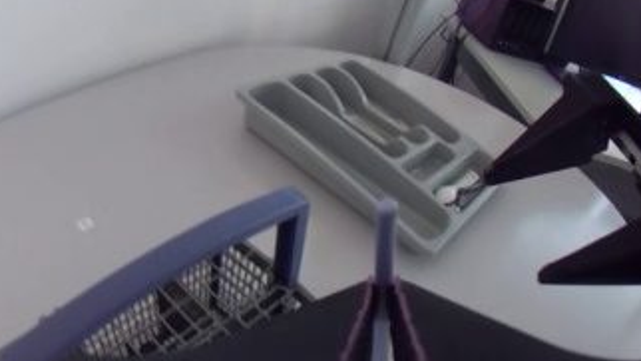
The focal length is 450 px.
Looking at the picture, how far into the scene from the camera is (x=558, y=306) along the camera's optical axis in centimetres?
52.8

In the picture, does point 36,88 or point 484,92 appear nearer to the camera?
point 36,88

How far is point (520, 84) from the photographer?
1.161 metres

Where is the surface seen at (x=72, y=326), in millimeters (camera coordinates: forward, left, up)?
(165, 108, -61)

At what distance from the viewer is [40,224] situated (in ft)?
1.473

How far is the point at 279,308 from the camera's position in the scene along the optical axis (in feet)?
1.030

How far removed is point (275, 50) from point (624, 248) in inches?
32.88

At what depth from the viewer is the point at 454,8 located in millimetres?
1483

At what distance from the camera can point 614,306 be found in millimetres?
545

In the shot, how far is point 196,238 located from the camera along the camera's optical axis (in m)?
0.215

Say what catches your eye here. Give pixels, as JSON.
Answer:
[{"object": "utensil", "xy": [385, 240]}]

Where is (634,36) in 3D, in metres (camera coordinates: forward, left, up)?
(1.113, -0.968, 0.457)

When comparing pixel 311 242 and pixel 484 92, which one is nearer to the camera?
pixel 311 242

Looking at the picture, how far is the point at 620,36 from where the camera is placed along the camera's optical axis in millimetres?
1109

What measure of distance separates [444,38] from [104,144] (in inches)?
49.12

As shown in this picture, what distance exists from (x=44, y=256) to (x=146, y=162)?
0.195 metres

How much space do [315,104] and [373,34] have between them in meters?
0.824

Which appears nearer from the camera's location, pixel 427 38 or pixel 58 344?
pixel 58 344
